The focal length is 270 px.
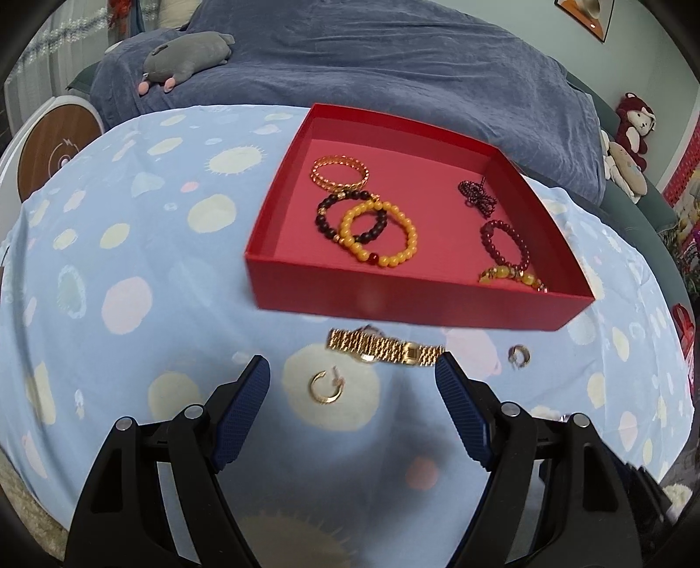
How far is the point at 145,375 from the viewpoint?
0.116 metres

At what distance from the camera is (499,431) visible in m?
0.065

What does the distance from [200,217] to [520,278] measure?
278 mm

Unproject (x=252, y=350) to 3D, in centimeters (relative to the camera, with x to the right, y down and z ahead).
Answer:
(-5.5, 3.7, 14.0)

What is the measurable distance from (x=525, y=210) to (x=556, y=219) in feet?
0.458

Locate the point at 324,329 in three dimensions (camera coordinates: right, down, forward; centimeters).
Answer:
(-1.5, 2.6, 15.6)

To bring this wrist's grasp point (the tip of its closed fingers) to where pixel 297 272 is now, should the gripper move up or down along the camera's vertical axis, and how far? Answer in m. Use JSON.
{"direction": "up", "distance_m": 0.040}

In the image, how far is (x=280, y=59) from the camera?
2.740ft

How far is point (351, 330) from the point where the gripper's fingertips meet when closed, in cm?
2.7

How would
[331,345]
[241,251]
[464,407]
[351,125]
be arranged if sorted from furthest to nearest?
[351,125], [241,251], [331,345], [464,407]

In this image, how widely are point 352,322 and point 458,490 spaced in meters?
0.121

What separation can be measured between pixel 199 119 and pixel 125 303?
1.140 ft

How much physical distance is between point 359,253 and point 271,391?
0.349ft

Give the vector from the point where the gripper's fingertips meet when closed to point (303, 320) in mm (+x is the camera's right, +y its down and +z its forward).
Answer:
(-28, -13, 26)

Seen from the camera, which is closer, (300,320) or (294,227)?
(300,320)

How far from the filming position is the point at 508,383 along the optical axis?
0.150 metres

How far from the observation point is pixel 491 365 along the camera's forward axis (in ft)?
0.515

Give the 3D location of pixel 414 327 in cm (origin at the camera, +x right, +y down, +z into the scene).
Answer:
(4.0, 2.7, 16.5)

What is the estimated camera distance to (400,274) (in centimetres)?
12.5

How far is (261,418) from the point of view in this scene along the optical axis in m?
0.119

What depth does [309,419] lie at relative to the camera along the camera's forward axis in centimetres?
12.4

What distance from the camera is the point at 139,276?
152 millimetres

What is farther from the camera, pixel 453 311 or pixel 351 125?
pixel 351 125

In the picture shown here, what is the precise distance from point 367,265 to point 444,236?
0.084 meters

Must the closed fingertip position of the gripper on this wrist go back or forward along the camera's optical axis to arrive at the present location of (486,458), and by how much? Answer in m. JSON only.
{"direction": "back", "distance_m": 0.070}

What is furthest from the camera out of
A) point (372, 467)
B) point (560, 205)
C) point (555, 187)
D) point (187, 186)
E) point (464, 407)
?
point (555, 187)

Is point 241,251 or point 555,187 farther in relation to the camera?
point 555,187
